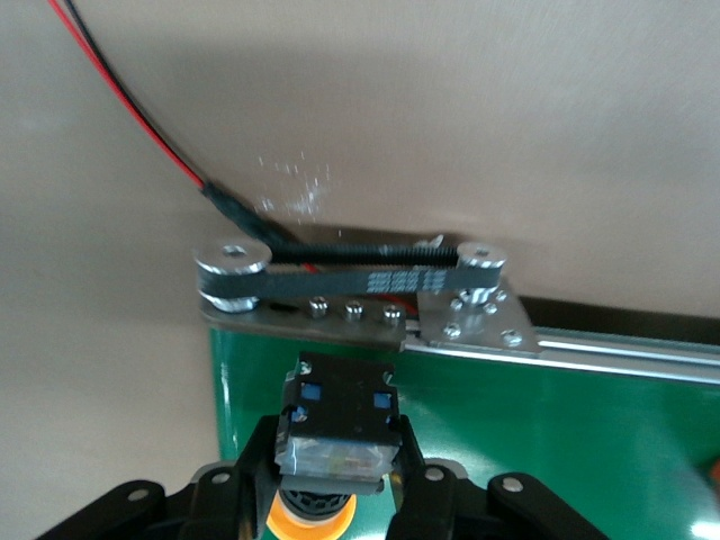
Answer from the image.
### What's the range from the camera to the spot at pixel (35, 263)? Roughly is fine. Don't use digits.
Twenty-four centimetres

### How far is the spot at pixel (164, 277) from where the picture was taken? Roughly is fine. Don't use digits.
Twenty-four centimetres

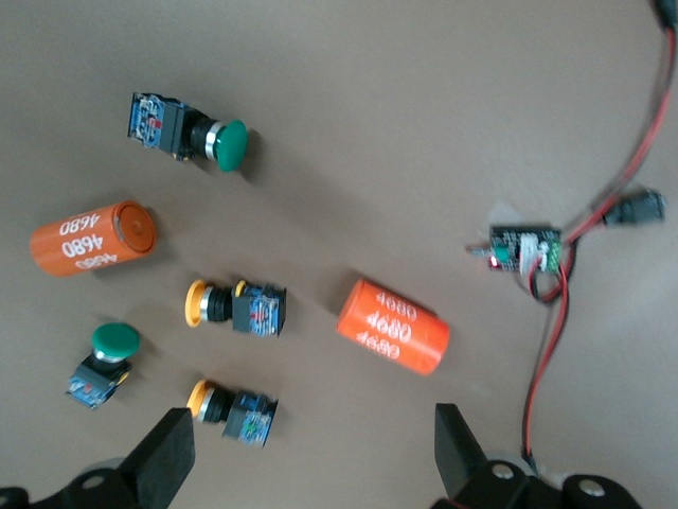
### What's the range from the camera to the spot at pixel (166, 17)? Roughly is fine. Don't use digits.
Thirty centimetres

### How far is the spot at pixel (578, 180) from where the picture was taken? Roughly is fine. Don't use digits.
Thirty centimetres

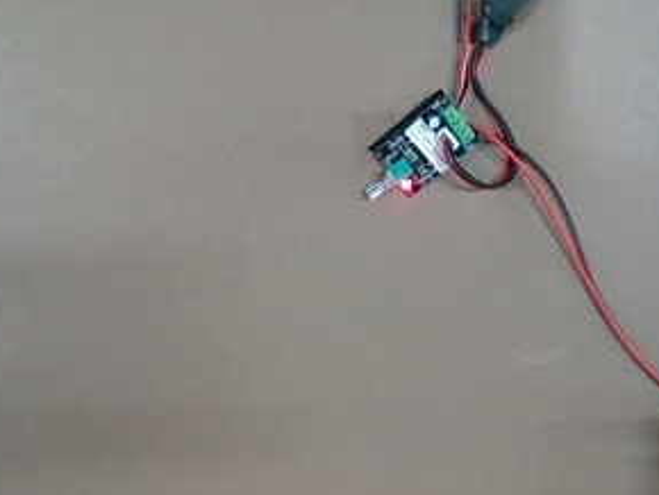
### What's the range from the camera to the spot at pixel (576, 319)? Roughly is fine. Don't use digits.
Forty-nine centimetres

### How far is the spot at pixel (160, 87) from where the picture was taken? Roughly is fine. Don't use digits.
Forty-nine centimetres

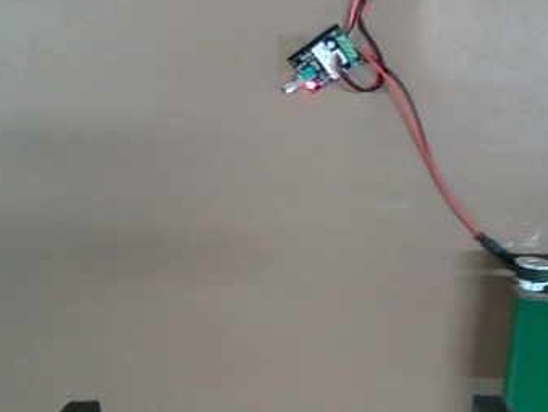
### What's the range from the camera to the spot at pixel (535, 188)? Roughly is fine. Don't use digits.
Fifty-two centimetres

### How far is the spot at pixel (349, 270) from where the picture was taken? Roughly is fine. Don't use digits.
Fifty-four centimetres

